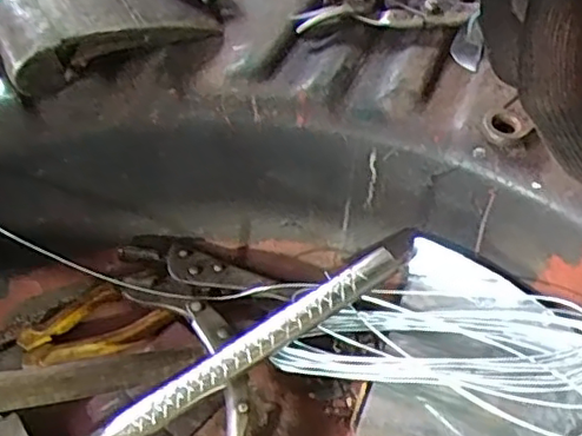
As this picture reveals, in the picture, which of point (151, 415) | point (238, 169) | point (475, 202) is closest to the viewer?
point (151, 415)

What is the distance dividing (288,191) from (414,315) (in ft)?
0.433

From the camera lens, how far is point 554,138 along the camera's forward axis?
17.9 centimetres

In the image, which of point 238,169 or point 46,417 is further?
point 238,169

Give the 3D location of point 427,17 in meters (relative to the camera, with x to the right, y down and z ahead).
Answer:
(0.101, -0.149, 0.509)

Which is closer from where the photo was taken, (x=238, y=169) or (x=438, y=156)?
(x=438, y=156)

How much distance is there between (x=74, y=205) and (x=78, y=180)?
0.083 ft

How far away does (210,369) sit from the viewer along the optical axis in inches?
17.35

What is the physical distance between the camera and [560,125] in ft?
0.566

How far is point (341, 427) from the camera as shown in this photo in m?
0.463

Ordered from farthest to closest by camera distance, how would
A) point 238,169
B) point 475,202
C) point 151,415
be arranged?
point 238,169 → point 475,202 → point 151,415

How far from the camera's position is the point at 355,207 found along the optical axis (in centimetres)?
51.2

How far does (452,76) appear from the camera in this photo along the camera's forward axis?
0.491m

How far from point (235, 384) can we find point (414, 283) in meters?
0.151

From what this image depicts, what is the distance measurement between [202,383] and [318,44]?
260 millimetres

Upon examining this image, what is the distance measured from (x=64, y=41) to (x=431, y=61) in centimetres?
25.5

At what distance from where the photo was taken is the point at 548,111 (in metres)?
0.170

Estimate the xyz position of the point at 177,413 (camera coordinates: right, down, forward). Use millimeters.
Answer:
(-70, 121, 423)

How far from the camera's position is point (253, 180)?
0.515 meters

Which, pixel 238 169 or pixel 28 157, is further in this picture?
pixel 238 169

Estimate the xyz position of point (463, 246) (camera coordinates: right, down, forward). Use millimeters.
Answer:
(123, 20, 489)

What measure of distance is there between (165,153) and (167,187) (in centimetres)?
3.0

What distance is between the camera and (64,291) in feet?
1.686
